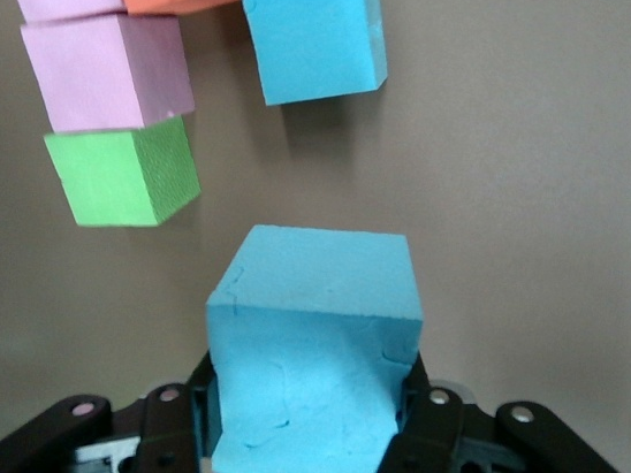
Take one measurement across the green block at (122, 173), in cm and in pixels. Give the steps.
Real size ≈ 6.0 cm
Edges: (117, 130), (130, 226)
Size in pixels = √((130 − 117)² + (226 − 130)²) = 97 px
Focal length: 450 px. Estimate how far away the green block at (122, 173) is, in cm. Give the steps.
Depth = focal length × real size ÷ size in pixels = 450 × 6.0 ÷ 97 = 27.8 cm
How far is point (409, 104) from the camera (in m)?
0.281
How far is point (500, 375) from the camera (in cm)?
34.7
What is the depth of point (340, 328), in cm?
12.0
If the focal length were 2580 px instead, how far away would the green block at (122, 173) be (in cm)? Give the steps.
Depth = focal length × real size ÷ size in pixels = 2580 × 6.0 ÷ 97 = 159.6 cm
